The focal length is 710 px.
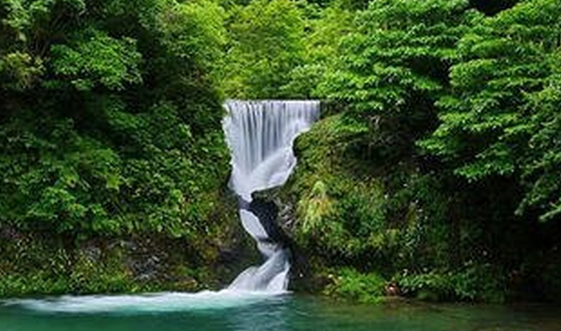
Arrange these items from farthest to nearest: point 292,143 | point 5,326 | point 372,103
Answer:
1. point 292,143
2. point 372,103
3. point 5,326

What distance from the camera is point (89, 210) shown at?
1412 centimetres

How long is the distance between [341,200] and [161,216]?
3.79m

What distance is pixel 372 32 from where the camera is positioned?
1459 cm

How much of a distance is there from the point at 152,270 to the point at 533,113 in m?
7.89

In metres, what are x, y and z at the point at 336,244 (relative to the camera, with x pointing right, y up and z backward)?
(1.09, -1.56, -14.18)

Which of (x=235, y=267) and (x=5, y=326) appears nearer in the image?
(x=5, y=326)

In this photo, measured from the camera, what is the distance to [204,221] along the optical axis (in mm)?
15415

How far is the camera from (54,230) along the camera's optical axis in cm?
1416

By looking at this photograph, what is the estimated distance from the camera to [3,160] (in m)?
14.2

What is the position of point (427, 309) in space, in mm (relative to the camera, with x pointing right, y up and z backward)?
(2477, -2438, -12343)

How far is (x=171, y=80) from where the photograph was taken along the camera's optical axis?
54.7ft

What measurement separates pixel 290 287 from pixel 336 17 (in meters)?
11.9

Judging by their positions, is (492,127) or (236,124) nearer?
(492,127)

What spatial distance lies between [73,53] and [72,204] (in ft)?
10.1

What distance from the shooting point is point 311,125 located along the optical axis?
18.1m

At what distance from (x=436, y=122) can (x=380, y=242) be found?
9.19 ft

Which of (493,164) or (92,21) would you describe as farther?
(92,21)

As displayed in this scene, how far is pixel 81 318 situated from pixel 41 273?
307 cm

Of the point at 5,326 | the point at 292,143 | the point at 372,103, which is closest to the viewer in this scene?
the point at 5,326

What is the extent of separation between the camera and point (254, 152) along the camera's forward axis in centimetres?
1804

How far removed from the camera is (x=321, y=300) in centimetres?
1329

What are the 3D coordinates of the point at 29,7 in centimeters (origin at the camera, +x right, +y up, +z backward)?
(-505, 317, -1386)
